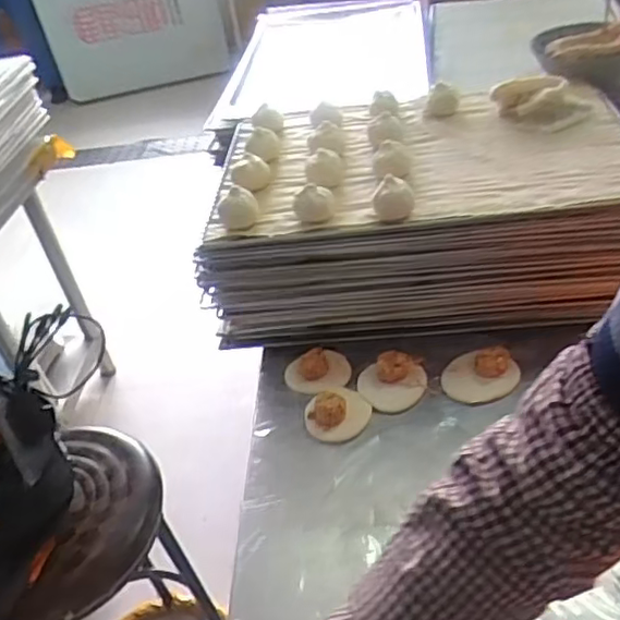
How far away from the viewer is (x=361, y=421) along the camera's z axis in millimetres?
834

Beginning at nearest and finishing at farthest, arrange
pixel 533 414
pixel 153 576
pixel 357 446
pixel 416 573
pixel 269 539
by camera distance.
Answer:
pixel 533 414 → pixel 416 573 → pixel 269 539 → pixel 357 446 → pixel 153 576

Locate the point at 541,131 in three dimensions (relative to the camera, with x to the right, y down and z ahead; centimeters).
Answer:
(34.7, -26.9, 100.0)

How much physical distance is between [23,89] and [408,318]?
51.70 inches

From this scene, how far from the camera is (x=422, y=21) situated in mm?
1872

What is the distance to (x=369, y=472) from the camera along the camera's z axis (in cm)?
77.9

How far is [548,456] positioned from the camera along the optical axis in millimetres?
368

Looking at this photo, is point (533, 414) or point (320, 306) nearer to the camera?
point (533, 414)

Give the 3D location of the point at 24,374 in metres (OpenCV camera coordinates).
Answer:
(-0.388, 0.087, 0.935)

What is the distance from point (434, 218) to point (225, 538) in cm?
109.8

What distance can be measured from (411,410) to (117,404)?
142.7cm

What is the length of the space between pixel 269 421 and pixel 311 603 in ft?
0.80

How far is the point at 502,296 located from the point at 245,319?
35.1 cm

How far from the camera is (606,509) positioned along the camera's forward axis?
0.35 metres

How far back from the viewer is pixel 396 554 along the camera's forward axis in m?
0.44

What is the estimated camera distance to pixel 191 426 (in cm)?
193.0

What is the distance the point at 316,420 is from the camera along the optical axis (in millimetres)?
827

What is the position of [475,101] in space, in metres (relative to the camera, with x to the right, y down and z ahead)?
(0.283, -0.356, 1.141)

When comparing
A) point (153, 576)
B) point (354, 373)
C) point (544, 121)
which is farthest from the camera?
point (153, 576)

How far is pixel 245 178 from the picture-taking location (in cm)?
93.8

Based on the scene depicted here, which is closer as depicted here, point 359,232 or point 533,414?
point 533,414

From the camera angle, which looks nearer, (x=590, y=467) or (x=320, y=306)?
(x=590, y=467)

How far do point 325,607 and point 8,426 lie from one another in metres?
0.47
